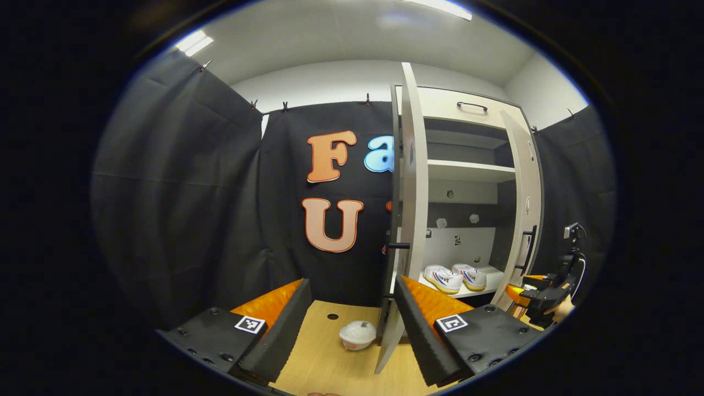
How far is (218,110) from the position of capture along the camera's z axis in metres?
0.57

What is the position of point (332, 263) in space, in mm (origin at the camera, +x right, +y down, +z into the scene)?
(-103, 386, 884)

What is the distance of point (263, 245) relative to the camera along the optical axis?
2.721 ft

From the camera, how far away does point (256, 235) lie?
0.80 metres

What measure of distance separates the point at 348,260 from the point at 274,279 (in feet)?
1.51

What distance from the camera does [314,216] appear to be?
0.90 metres

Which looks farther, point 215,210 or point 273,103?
point 273,103

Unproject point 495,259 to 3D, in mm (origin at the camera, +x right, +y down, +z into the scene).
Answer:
(706, 328, 597)

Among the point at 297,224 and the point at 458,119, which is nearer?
the point at 458,119

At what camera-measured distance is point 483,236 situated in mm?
695

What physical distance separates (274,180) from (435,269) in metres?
0.93

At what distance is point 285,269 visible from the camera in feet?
2.94

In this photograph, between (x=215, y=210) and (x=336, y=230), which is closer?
(x=215, y=210)

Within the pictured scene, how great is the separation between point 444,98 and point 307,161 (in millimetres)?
769

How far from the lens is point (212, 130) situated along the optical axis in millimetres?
563

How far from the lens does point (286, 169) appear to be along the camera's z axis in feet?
3.08

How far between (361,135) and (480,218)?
810 mm

